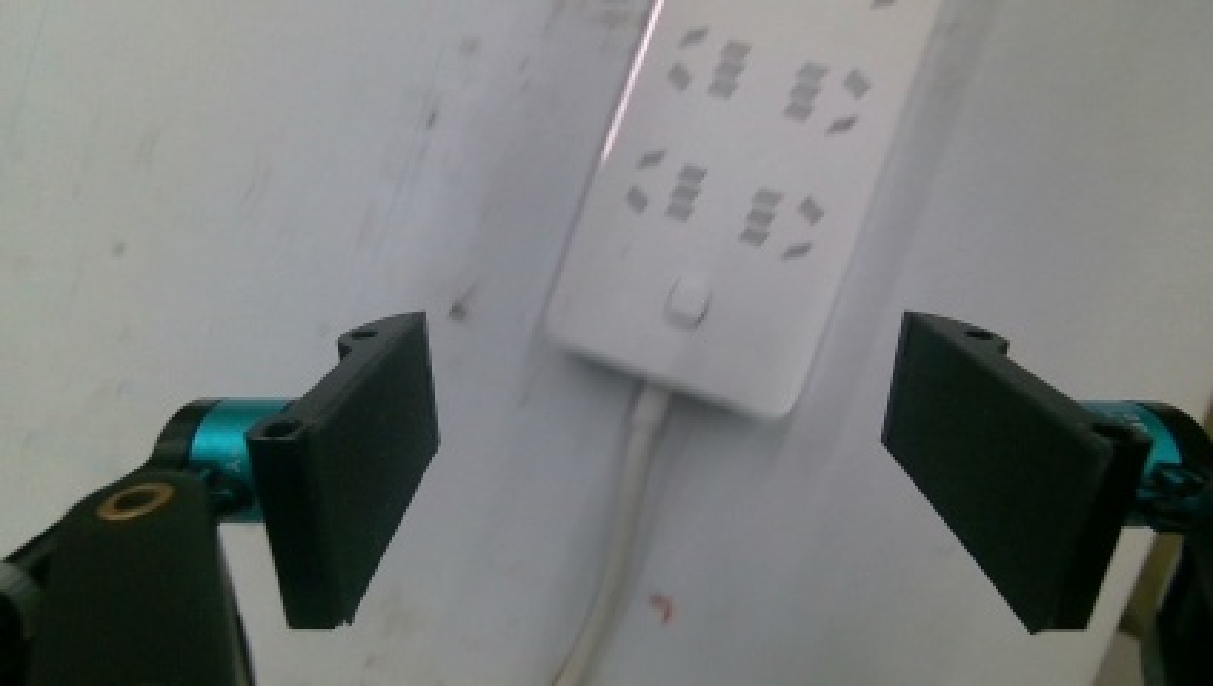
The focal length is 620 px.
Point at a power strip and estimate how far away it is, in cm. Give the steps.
Location: (768, 81)
Endpoints: (613, 127), (862, 214)
Span in pixels = sqrt((862 - 613)**2 + (214 - 127)**2) = 264 px
Actual span ~ 8.5 cm
Depth = focal length * actual span / span in pixels = 620 * 8.5 / 264 = 20.0 cm
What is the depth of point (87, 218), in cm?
26.5
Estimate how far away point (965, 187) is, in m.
0.220
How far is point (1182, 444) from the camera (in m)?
0.075
